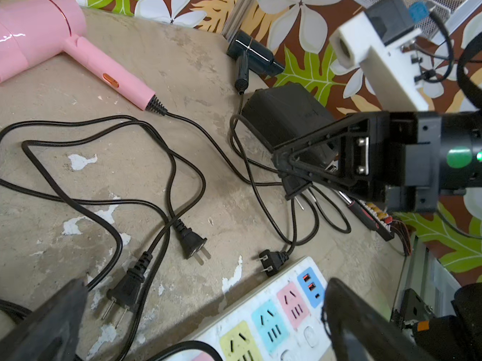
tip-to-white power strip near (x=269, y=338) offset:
Right: 58 mm, down: 157 mm, forward: 69 mm.
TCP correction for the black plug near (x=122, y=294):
Left: 71 mm, down: 99 mm.
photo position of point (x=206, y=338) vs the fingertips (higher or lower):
Lower.
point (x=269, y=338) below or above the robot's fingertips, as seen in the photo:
Below.
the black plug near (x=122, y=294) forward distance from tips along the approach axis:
69 mm.
